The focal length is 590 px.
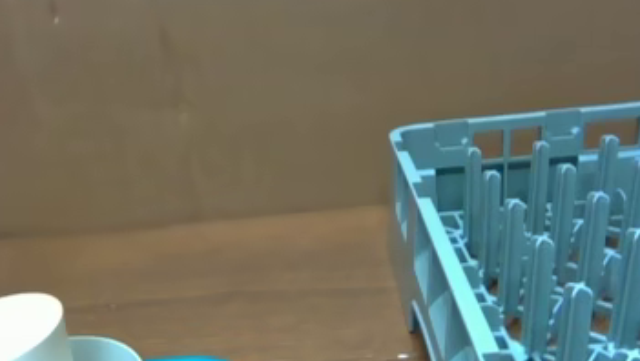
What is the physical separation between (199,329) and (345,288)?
0.121 meters

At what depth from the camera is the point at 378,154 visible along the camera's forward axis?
1.994ft

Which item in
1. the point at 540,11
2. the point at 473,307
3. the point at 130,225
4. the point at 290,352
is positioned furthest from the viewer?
the point at 130,225

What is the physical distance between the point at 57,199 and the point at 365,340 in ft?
1.285

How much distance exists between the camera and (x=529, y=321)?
35.3 centimetres

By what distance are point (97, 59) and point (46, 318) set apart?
1.086 feet

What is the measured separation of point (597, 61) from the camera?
22.87 inches

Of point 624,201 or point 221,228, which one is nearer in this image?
point 624,201

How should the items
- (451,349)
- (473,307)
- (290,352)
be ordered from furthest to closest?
(290,352)
(451,349)
(473,307)

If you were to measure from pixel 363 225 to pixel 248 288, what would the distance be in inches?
5.68

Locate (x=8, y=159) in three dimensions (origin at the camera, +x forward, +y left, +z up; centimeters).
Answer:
(60.7, 33.0, 2.2)

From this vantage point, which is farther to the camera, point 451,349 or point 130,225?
point 130,225

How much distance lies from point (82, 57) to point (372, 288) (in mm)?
354

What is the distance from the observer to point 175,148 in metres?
0.603

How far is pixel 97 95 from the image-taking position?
58.3cm

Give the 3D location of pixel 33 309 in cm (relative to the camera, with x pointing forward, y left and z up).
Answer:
(31.7, 16.1, -7.2)

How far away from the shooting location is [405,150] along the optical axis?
518 mm

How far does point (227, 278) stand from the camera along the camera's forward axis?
51.0 centimetres

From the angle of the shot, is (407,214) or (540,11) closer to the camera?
(407,214)

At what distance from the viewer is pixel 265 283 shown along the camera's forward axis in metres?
0.494

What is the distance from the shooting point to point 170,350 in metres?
0.417

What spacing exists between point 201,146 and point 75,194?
0.494ft

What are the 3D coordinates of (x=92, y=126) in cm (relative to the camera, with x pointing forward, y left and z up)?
(59.4, 23.2, 5.4)
